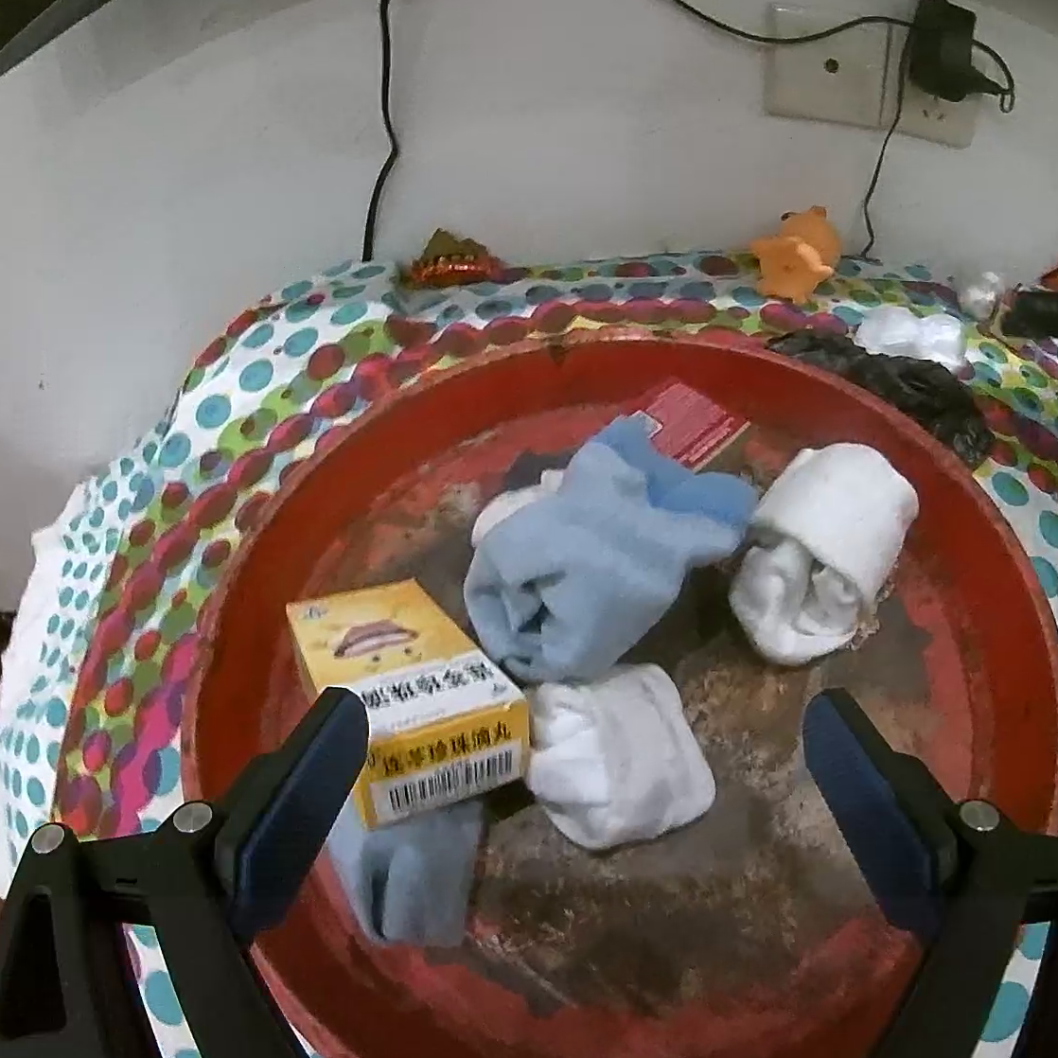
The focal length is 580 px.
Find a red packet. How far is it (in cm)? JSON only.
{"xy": [697, 419], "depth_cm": 22.6}
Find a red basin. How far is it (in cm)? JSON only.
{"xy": [1051, 647], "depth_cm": 16.0}
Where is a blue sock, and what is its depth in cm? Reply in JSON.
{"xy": [588, 553], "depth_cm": 16.0}
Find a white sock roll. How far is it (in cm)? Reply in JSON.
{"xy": [825, 553], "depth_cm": 18.6}
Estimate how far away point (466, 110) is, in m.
0.30
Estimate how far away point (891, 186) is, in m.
0.34
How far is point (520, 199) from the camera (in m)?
0.36
